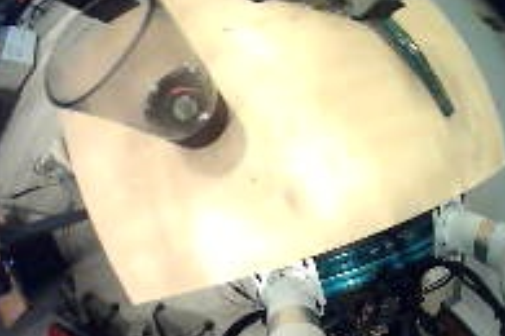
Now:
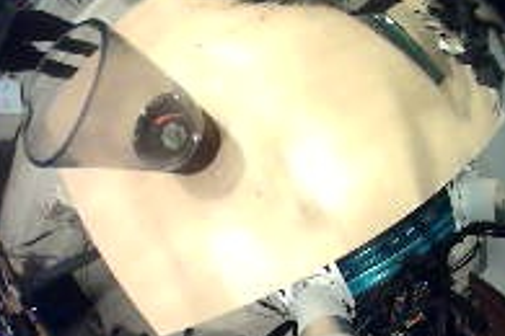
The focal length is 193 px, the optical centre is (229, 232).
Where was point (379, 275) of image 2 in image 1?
[352, 280]
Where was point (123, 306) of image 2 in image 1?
[100, 271]
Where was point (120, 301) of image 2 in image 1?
[98, 265]
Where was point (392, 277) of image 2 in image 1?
[364, 285]
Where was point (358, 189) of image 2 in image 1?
[347, 194]
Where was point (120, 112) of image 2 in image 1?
[145, 74]
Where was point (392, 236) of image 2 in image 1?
[371, 245]
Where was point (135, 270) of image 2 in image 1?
[120, 234]
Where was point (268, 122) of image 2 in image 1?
[275, 114]
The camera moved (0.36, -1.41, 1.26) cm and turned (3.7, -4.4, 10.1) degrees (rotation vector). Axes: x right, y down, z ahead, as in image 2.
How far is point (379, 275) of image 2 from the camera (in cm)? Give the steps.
In image 1: (352, 280)
Lens distortion: too large to triangulate
Estimated depth: about 35.7 cm
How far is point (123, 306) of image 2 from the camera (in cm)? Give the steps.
In image 1: (100, 271)
Lens distortion: too large to triangulate
Estimated depth: about 146.6 cm
